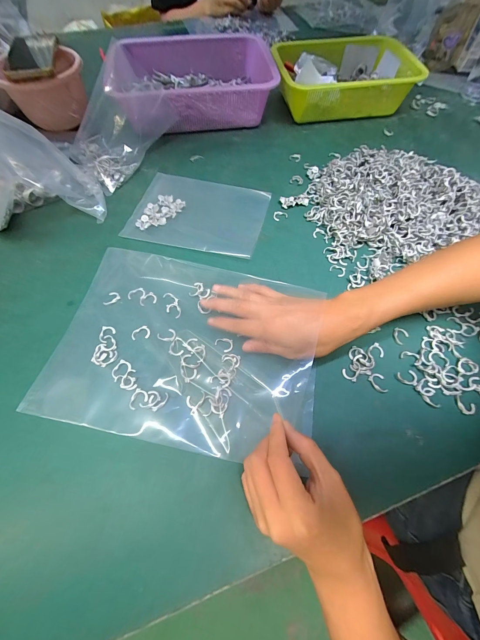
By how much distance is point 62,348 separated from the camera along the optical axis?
31.5cm

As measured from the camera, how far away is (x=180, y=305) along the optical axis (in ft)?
1.12

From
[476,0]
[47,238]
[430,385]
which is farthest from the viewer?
[476,0]

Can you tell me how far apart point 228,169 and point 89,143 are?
0.811 ft

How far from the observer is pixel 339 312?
0.27 metres

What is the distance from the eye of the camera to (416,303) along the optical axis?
260 millimetres

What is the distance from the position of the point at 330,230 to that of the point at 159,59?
0.51 metres

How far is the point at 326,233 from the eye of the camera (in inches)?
15.77

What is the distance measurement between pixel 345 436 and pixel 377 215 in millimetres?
305

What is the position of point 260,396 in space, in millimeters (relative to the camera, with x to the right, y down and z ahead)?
(22, 83, 289)

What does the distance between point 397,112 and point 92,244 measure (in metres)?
0.65

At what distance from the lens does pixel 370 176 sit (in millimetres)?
424

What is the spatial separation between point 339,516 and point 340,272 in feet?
0.92

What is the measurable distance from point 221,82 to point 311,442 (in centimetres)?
72.2

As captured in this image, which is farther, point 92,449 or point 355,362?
point 355,362

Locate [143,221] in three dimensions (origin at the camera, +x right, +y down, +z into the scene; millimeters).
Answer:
(-145, -148, 406)

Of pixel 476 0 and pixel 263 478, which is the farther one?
pixel 476 0

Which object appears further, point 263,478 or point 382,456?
point 382,456

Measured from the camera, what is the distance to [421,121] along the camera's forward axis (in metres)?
0.56

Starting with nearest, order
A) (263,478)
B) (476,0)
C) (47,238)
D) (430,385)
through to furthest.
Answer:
(263,478) < (430,385) < (47,238) < (476,0)

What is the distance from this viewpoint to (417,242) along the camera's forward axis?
1.228 feet

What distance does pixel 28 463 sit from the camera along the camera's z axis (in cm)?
26.3

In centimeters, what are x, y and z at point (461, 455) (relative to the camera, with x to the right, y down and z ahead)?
(21.5, 13.1, 26.0)
